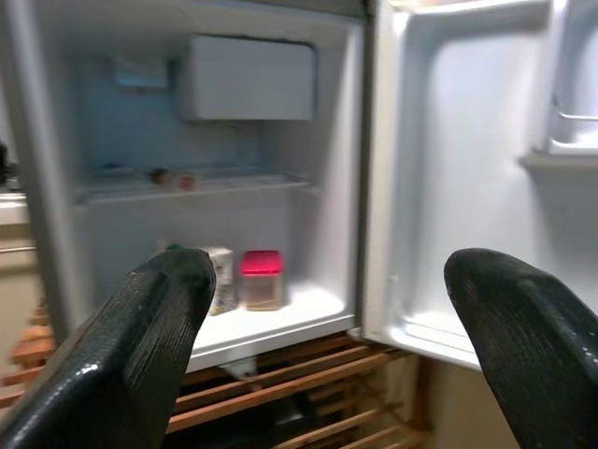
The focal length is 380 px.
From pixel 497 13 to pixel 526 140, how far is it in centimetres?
12.9

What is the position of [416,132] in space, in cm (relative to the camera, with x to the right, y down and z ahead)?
(13.2, -10.6, 43.7)

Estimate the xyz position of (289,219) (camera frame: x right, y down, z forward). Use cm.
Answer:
(-2.3, -0.9, 68.8)

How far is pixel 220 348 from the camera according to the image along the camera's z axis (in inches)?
19.45

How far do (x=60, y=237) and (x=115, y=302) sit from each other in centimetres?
38.4

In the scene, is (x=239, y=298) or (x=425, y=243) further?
(x=239, y=298)

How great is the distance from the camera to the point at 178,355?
7.8cm

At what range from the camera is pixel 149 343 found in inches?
2.53

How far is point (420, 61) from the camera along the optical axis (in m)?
0.418

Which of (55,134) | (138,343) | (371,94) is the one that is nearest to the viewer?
(138,343)

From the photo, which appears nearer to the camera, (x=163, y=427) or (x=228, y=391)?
(x=163, y=427)

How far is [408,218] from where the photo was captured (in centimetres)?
44.9

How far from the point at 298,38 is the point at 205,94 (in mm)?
152

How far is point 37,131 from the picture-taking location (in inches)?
13.91

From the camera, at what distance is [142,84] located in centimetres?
64.1

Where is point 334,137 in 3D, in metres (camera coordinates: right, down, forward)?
(0.049, -0.129, 0.560)

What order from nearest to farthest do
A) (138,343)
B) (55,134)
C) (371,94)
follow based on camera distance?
(138,343)
(55,134)
(371,94)

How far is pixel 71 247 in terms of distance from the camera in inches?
15.83

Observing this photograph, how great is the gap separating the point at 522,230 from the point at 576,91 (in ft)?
0.462

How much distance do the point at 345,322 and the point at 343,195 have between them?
0.622 ft

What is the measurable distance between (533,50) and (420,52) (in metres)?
0.110

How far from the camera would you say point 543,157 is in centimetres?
37.3
